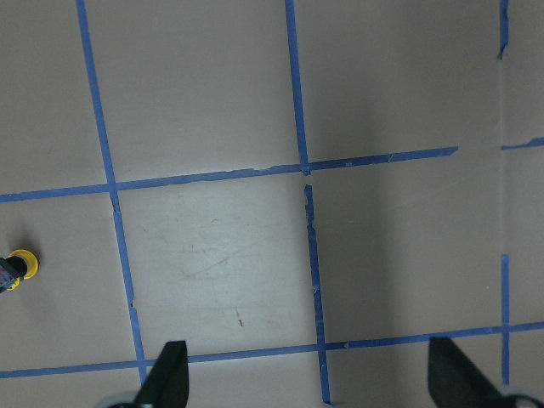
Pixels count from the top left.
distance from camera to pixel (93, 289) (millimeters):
507
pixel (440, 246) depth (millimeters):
494
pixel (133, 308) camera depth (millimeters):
510
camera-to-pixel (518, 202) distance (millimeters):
485
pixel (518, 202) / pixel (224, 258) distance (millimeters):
367
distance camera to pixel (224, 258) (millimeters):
498
